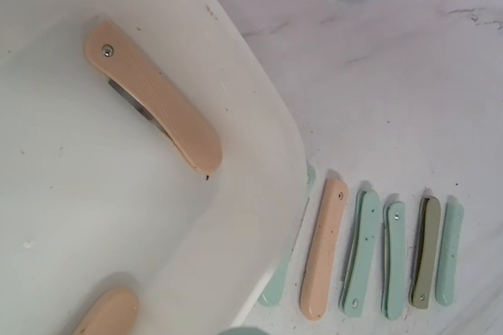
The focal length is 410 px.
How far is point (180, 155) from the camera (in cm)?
24.2
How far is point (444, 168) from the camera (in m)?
0.43
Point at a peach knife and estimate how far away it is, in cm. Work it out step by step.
Pixel: (153, 101)
Endpoints: (90, 30), (221, 163)
Size in pixels = sqrt((221 - 90)^2 + (163 - 30)^2) = 187 px
Physical size: about 10.2 cm
Distance = focal length * physical size / size in pixels = 410 * 10.2 / 187 = 22.4 cm
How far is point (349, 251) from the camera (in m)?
0.34
